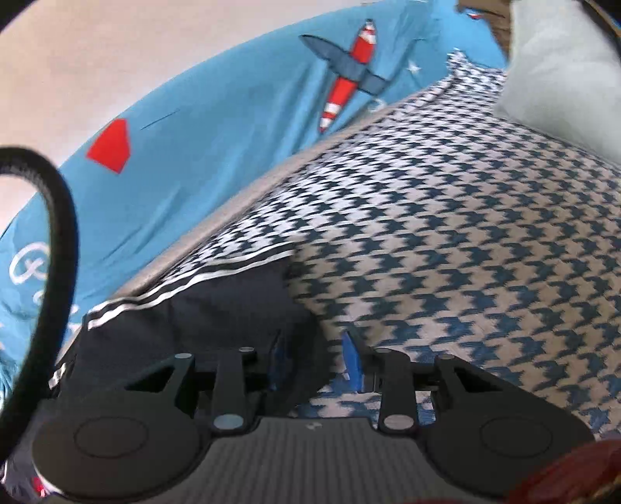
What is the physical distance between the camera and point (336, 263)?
0.21 m

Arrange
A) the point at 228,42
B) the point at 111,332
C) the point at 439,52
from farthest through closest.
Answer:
the point at 439,52
the point at 228,42
the point at 111,332

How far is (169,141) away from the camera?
0.857 feet

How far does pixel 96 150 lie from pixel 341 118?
0.29 meters

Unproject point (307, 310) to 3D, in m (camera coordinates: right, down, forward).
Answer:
(-0.003, 0.027, 0.184)

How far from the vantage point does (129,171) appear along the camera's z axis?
0.826 ft

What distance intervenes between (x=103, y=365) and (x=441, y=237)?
0.30 metres

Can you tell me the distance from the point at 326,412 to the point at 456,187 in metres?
0.20

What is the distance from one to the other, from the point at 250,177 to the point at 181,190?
0.08 metres

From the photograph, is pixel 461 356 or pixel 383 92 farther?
pixel 383 92

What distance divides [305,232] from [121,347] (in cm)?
19.5

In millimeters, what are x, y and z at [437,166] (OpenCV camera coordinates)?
(114, -92, 235)

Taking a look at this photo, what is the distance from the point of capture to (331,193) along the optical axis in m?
0.26

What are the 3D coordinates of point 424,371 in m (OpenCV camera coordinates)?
(0.034, 0.032, 0.080)

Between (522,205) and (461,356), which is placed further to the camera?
(522,205)

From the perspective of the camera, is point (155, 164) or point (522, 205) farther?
point (155, 164)

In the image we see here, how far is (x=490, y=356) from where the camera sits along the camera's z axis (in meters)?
0.13

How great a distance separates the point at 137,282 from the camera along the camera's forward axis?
10.71 inches

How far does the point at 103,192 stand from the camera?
0.806ft

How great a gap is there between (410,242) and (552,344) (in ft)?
0.39

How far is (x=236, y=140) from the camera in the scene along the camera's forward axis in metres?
0.29

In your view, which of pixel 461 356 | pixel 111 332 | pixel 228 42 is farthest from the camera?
pixel 228 42

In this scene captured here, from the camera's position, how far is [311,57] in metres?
0.29
